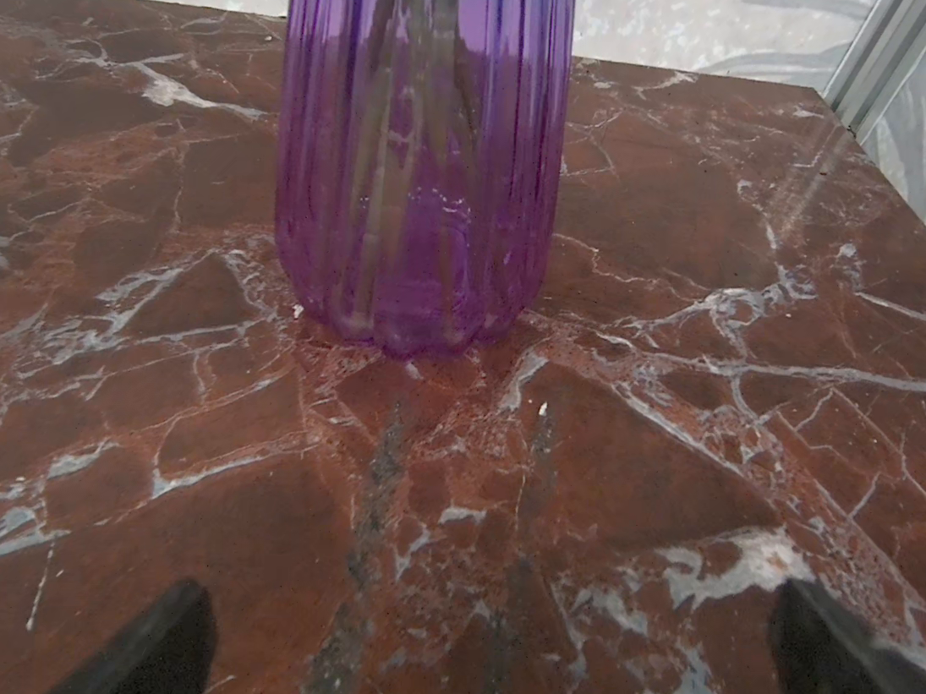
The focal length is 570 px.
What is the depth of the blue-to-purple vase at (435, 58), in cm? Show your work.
Real span ≈ 8.5 cm
Opposite edges: (285, 47), (567, 69)
Apparent span = √((567 − 285)² + (69 − 47)²) = 283 px
Distance from the camera = focal length × real span / apparent span = 570 × 8.5 / 283 = 17.1 cm
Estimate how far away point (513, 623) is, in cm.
16.5
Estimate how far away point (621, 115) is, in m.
0.367
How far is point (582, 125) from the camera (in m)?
0.352
